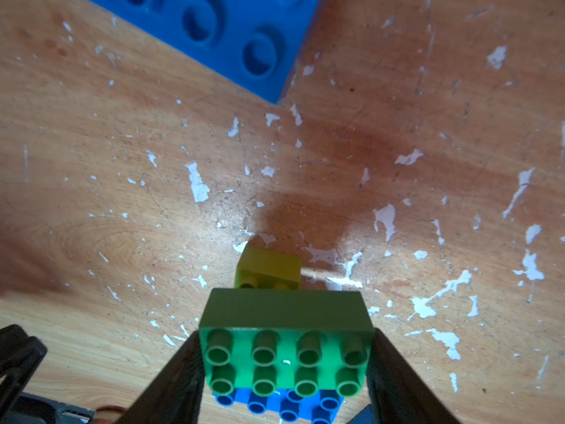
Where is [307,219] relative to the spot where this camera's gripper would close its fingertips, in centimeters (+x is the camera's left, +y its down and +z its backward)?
(-1.0, -4.5, -2.8)

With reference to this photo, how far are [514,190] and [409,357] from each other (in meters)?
0.111

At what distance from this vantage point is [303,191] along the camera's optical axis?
118 millimetres

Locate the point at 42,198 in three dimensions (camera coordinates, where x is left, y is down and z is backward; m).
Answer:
(0.135, -0.007, -0.137)

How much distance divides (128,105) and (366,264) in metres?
0.140

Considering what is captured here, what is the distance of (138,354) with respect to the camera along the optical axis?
18.2cm

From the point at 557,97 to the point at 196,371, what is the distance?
16.5 cm

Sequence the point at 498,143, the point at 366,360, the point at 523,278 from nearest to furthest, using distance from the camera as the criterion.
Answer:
the point at 366,360 < the point at 498,143 < the point at 523,278

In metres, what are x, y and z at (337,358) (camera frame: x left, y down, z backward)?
(-0.019, 0.047, -0.083)

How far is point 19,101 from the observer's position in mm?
116

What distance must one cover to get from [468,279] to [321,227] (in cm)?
8.5

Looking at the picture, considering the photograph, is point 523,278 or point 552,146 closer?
point 552,146

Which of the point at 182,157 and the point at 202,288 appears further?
the point at 202,288

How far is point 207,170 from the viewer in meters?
0.119

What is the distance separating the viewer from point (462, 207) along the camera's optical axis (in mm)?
113

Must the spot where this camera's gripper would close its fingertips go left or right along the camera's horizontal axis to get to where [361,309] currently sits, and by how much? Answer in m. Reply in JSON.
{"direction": "right", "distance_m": 0.026}

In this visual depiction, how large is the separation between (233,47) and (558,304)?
19.7 cm

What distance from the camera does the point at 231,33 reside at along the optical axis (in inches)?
2.39

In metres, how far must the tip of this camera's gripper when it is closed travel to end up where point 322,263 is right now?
0.047

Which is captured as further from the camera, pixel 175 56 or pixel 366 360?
pixel 175 56

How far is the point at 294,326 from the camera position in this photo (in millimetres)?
81

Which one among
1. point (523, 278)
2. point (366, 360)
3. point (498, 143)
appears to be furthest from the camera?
point (523, 278)

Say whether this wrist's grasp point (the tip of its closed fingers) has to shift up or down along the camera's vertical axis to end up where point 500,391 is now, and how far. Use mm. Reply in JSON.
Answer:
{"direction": "down", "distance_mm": 63}

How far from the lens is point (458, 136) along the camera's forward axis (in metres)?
0.101

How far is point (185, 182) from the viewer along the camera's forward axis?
0.123 meters

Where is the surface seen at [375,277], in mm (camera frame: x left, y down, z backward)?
(-52, 34, -133)
